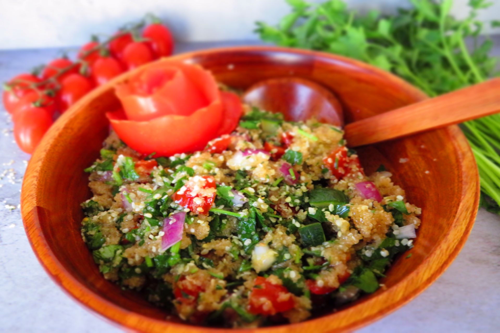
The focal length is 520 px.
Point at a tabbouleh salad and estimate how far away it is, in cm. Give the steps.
Location: (246, 223)
Edge pixels: (81, 228), (419, 223)
Span in pixels = √((419 - 81)² + (228 - 223)²) = 338 px
Real span ≈ 15.8 cm
Distance from the camera = focal length · real span / span in pixels = 520 · 15.8 / 338 = 24.3 cm
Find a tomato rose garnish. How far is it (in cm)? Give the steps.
Location: (173, 109)
Edge pixels: (107, 114), (241, 105)
Span in pixels = √((241 - 107)² + (114 - 105)²) = 134 px
Real span ≈ 7.5 cm
Distance from the camera = focal length · real span / span in pixels = 520 · 7.5 / 134 = 29.1 cm
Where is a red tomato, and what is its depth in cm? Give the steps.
Location: (323, 288)
Edge pixels: (309, 289), (350, 275)
Span in pixels = √((350 - 309)² + (289 - 275)²) = 43 px
Real span ≈ 1.9 cm
Distance from the camera = focal length · real span / span in pixels = 520 · 1.9 / 43 = 23.0 cm
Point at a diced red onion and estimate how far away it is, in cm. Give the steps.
Location: (172, 229)
Edge pixels: (164, 250), (180, 211)
Span in pixels = √((180 - 164)² + (250 - 211)²) = 42 px
Real span ≈ 1.9 cm
Distance from the camera = focal length · real span / span in pixels = 520 · 1.9 / 42 = 23.5 cm
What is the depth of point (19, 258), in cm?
26.1
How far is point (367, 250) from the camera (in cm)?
23.8
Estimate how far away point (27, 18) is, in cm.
39.9
